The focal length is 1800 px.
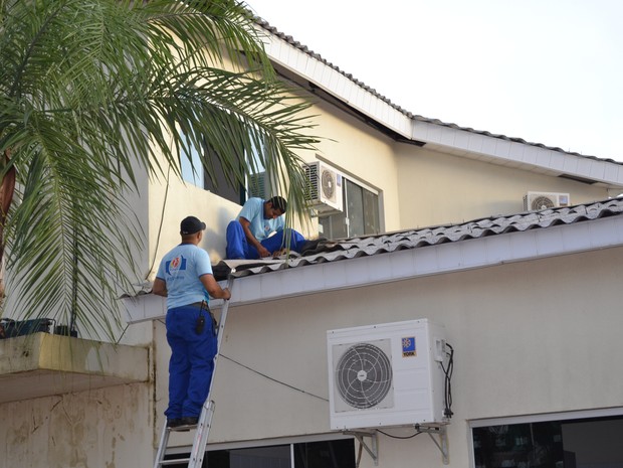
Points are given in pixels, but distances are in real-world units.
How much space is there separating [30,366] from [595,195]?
49.1 feet

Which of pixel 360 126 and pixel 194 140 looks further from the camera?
pixel 360 126

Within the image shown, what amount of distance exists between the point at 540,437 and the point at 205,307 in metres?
3.12

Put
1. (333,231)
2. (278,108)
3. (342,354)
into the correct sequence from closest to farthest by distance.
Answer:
(342,354)
(278,108)
(333,231)

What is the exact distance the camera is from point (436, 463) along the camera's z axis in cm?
1611

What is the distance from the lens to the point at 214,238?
71.0ft

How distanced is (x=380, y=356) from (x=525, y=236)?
1.68 metres

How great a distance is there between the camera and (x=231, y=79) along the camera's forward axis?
586 inches

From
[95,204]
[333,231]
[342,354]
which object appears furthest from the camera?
[333,231]

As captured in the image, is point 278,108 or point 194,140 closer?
point 194,140

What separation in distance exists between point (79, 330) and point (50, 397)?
79cm

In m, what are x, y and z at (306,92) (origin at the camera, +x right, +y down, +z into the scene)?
(-0.07, -2.05, 25.93)

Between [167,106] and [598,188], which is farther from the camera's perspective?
[598,188]

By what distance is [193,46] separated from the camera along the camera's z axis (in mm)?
16382

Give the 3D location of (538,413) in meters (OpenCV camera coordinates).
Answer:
(1.96, 1.55, 15.54)

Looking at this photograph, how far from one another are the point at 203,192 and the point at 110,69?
27.1 ft

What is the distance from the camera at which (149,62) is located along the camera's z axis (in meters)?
14.0

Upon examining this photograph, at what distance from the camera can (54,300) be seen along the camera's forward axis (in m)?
14.3

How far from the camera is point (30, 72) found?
547 inches

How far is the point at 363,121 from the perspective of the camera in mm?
28239

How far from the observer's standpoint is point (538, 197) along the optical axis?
28165mm

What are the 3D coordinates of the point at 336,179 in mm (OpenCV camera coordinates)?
(344, -757, 25057)

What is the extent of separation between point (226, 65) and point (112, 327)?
492 centimetres
